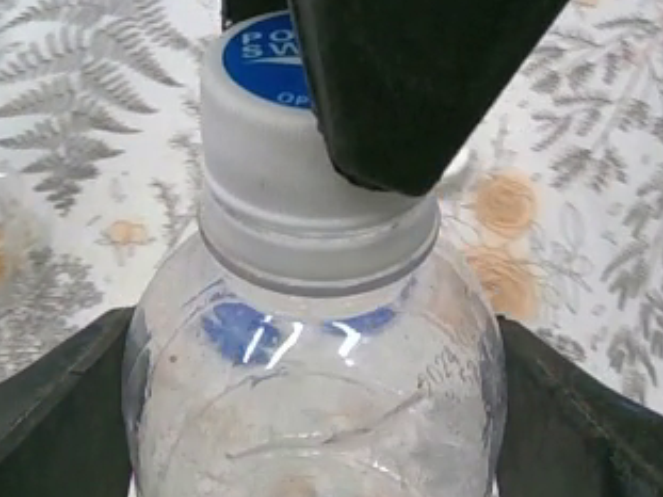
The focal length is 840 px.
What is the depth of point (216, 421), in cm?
11.4
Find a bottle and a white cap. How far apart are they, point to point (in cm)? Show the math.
Bottle: pixel (314, 387), depth ≈ 11.0 cm
White cap: pixel (286, 220), depth ≈ 9.7 cm
Offset in the image plane ≈ 2.2 cm
Depth offset = 11.0 - 9.7 = 1.3 cm
Distance = sqrt(offset in the image plane^2 + depth offset^2) = sqrt(2.2^2 + 1.3^2) = 2.6 cm
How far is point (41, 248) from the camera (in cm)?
37.4
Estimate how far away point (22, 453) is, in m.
0.090
